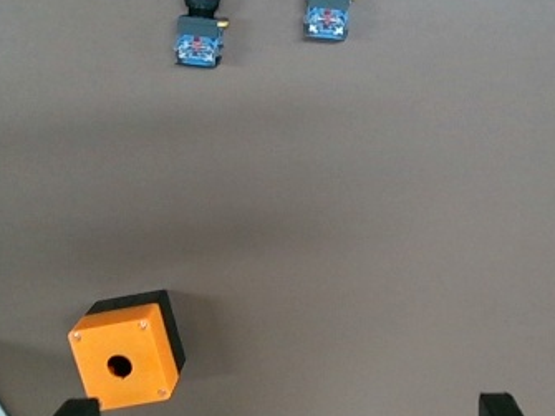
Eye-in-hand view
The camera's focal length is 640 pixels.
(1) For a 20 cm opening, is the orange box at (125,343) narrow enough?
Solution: Yes.
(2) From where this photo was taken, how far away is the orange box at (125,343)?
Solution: Approx. 54.9 cm.
